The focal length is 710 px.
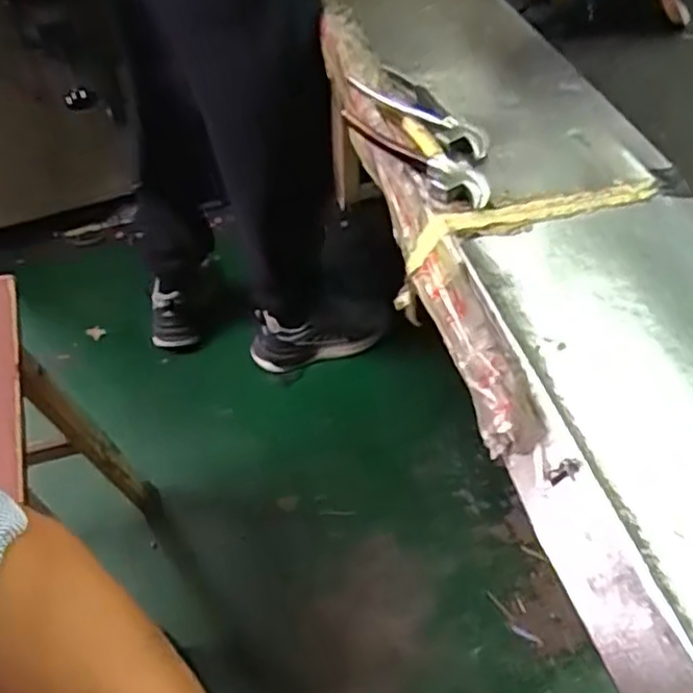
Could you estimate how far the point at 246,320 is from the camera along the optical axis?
50.79 inches

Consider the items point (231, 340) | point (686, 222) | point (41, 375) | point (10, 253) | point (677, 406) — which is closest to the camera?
point (677, 406)

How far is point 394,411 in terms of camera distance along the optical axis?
1373mm

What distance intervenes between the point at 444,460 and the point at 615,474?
0.761 m

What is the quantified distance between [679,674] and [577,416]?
6.35 inches

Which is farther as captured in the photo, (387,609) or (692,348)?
(387,609)

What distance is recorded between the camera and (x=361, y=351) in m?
1.340

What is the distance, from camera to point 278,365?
1.331 m

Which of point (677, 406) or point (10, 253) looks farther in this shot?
point (10, 253)

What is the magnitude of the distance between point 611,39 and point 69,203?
1.279 meters

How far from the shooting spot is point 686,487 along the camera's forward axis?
402mm

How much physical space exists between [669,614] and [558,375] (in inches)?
6.69

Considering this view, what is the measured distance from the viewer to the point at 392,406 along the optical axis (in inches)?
54.01

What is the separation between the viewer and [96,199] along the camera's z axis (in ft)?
5.484

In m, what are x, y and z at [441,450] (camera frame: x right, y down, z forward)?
(0.158, 0.174, 1.181)

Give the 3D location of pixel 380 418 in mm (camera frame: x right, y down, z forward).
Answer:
(67, 140, 1375)

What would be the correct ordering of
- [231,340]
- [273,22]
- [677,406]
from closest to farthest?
[677,406] → [273,22] → [231,340]

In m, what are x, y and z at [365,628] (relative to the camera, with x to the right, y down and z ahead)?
(0.026, 0.389, 0.971)

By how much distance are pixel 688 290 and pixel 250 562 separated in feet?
2.611

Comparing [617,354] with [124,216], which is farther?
[124,216]

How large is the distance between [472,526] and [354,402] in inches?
14.48

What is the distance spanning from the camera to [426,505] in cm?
111.9

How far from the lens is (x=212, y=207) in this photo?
61.67 inches
